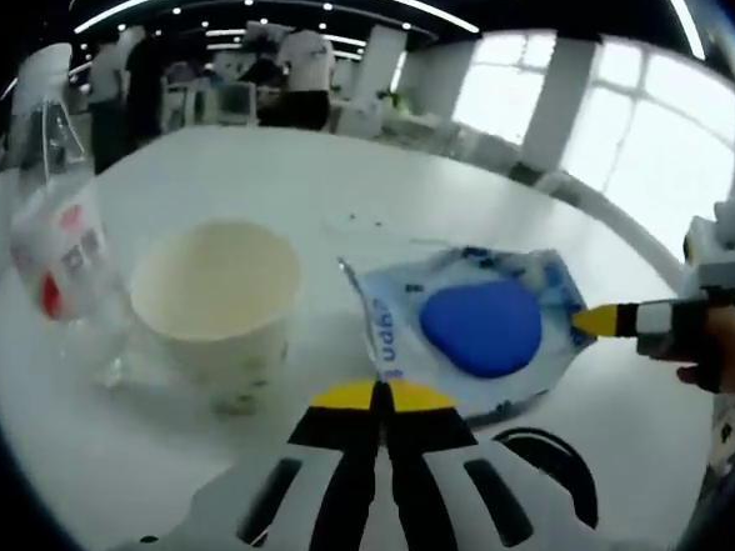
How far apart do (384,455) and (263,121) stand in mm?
2438

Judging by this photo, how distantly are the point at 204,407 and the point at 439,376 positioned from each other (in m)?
0.132

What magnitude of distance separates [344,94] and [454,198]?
5.397 metres

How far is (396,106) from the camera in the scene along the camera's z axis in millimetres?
2709

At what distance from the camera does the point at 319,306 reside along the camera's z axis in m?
0.189

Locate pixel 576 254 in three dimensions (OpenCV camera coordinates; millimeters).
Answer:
(469, -45, 459)

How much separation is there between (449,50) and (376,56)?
1415mm

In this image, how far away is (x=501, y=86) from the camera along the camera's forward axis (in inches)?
102.58

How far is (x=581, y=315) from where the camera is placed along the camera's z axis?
16.0 centimetres

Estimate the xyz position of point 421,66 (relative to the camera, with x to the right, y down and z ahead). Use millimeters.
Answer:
(1137, -4573, 4410)

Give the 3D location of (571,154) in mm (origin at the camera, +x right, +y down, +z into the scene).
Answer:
(2057, -1221, 1881)

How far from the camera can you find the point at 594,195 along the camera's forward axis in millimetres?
1656

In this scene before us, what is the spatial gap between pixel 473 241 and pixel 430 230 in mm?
64

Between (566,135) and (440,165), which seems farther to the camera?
(566,135)

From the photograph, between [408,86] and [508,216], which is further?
[408,86]

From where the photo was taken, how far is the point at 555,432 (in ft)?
0.436

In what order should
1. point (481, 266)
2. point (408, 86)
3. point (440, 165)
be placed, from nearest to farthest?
point (481, 266) < point (440, 165) < point (408, 86)

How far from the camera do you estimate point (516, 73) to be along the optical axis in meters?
2.294

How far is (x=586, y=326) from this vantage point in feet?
0.504

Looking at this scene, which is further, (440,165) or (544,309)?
(440,165)

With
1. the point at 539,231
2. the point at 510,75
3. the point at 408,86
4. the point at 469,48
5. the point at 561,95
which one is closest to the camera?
the point at 539,231

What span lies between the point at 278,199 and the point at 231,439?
0.275 metres

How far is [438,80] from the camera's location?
155.80 inches
